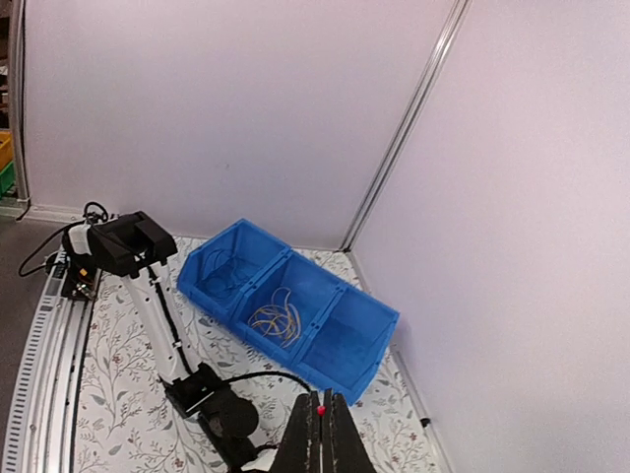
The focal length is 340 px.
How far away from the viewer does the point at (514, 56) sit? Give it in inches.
around 22.0 in

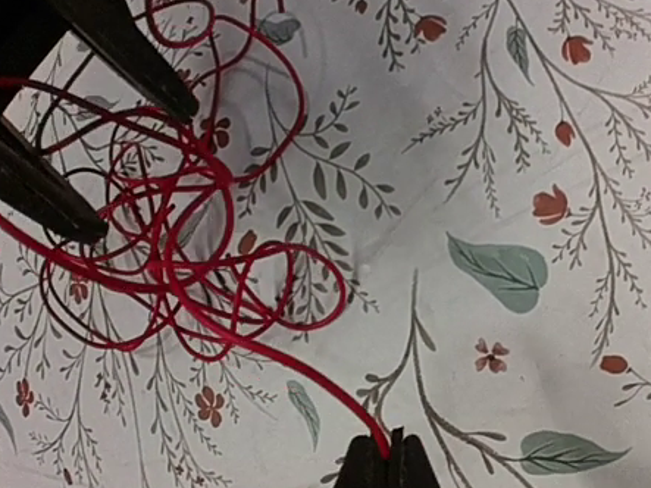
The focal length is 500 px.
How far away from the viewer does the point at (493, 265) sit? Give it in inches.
around 5.8 in

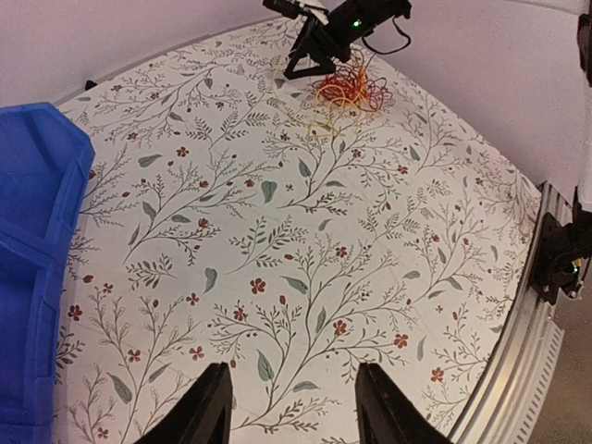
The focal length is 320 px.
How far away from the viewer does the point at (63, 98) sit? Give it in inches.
around 16.3 in

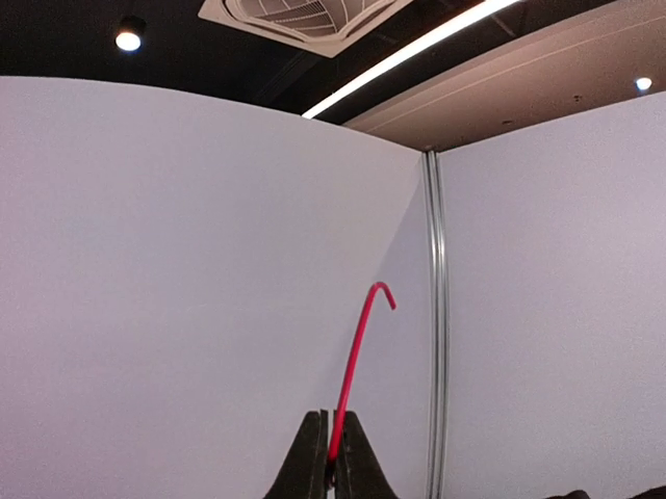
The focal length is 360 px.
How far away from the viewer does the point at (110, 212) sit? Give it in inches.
around 17.0 in

